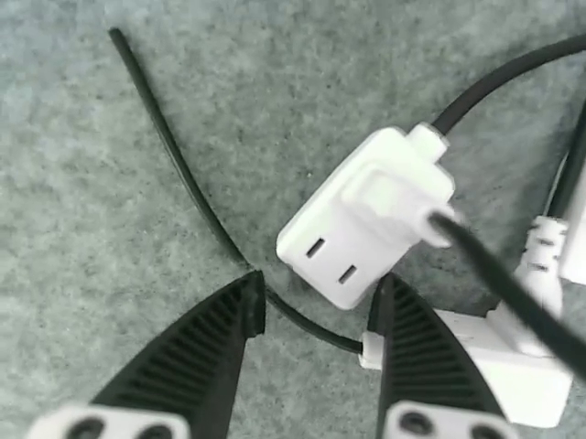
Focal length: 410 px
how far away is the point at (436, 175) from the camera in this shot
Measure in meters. 0.111 m
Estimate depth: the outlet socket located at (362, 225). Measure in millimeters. 121 mm
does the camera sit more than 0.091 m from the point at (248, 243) yes
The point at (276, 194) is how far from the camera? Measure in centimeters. 13.7 cm
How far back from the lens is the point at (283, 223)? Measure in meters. 0.138 m
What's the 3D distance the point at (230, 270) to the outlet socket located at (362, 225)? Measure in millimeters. 50 mm
